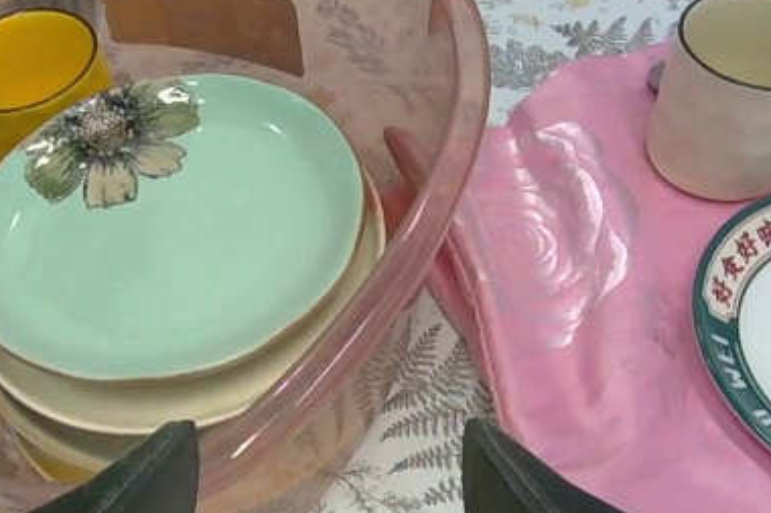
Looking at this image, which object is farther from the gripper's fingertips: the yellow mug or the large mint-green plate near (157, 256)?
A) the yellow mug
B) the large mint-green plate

A

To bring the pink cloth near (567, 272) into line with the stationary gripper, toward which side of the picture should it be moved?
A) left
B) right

A

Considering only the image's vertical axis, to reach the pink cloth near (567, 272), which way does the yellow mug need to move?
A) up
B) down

B

